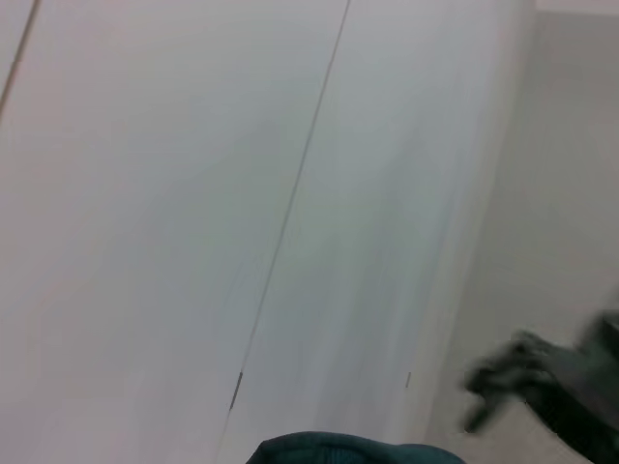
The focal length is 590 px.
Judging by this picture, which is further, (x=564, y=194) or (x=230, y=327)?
(x=564, y=194)

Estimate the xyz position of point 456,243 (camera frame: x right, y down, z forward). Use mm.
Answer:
(381, 21, 1463)

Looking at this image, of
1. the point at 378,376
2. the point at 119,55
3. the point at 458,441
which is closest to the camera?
the point at 119,55

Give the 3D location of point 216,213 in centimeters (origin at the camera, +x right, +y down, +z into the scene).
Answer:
(-8.4, -2.1, 56.8)

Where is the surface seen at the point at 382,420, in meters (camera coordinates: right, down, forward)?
(0.162, 0.381, 1.208)

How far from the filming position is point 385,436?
125.8cm

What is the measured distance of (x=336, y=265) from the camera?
842 mm

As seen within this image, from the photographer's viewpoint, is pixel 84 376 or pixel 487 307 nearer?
pixel 84 376

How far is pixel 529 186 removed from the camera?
5.559ft

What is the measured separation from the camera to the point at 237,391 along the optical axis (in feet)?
2.219

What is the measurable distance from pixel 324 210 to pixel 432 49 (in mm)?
417

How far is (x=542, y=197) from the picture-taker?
1.676 metres

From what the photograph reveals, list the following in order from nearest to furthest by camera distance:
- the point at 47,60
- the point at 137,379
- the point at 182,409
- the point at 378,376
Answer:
1. the point at 47,60
2. the point at 137,379
3. the point at 182,409
4. the point at 378,376

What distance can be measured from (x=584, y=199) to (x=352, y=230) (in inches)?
41.02

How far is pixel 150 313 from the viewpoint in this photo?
20.34 inches

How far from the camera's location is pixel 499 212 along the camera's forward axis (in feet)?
5.600

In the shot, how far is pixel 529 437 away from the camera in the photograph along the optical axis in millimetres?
1552

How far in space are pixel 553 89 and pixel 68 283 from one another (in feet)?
5.402

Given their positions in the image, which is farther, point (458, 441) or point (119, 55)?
point (458, 441)

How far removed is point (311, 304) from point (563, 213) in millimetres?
1116

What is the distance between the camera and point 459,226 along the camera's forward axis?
145.7 cm

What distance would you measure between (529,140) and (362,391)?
1.026 meters

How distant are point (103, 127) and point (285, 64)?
0.253m
